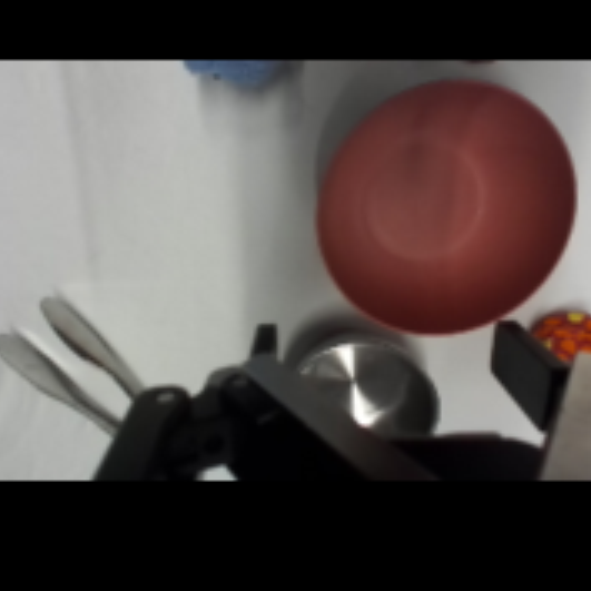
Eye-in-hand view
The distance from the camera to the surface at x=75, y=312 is 375 millimetres.
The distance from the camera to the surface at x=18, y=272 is 363 millimetres.
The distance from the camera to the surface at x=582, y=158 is 309 millimetres.
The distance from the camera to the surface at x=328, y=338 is 373 millimetres.
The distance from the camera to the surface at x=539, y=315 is 357 millimetres.
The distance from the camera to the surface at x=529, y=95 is 295 millimetres.
